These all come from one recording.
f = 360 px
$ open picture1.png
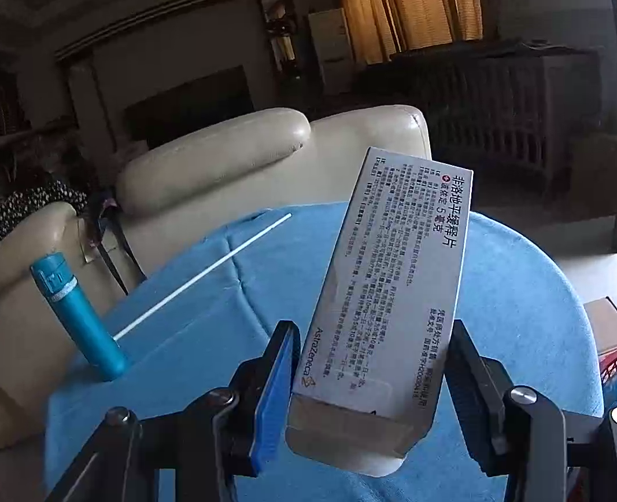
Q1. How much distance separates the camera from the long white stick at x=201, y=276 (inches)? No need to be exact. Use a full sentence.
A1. From the lens, the long white stick at x=201, y=276 is about 29 in away.

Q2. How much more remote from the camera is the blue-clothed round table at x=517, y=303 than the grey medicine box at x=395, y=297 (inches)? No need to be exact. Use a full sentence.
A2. The depth offset of the blue-clothed round table at x=517, y=303 relative to the grey medicine box at x=395, y=297 is 12 in.

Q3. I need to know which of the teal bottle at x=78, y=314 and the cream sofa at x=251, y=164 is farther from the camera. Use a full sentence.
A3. From the camera's viewpoint, the farther of the teal bottle at x=78, y=314 and the cream sofa at x=251, y=164 is the cream sofa.

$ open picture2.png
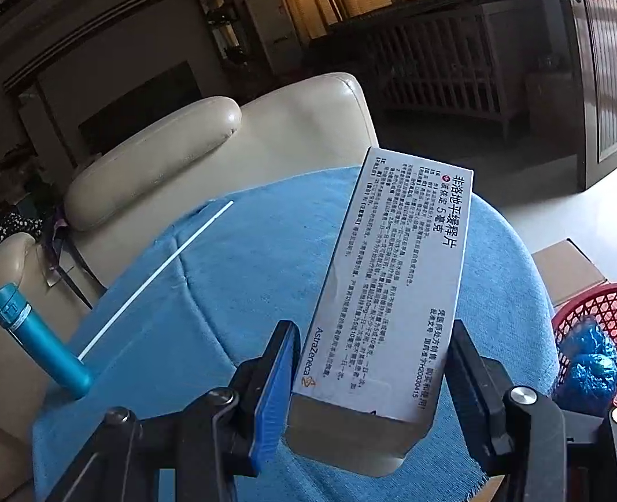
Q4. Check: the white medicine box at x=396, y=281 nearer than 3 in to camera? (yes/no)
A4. No.

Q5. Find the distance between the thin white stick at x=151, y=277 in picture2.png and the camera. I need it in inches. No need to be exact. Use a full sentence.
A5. From the lens, the thin white stick at x=151, y=277 in picture2.png is about 28 in away.

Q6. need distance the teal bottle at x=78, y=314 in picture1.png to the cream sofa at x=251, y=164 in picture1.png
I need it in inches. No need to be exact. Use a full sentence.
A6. The straight-line distance between the teal bottle at x=78, y=314 in picture1.png and the cream sofa at x=251, y=164 in picture1.png is 21 in.

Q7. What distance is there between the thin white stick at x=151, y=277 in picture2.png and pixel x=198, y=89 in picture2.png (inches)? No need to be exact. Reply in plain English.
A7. Straight-line distance, the thin white stick at x=151, y=277 in picture2.png to pixel x=198, y=89 in picture2.png: 166 in.

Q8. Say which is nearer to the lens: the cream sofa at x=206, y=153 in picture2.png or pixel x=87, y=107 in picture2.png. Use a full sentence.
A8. Weighing the cream sofa at x=206, y=153 in picture2.png against pixel x=87, y=107 in picture2.png for camera distance, the nearer is the cream sofa at x=206, y=153 in picture2.png.

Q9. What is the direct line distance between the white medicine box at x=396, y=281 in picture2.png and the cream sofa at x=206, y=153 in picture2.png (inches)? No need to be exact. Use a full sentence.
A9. The actual distance between the white medicine box at x=396, y=281 in picture2.png and the cream sofa at x=206, y=153 in picture2.png is close to 32 in.

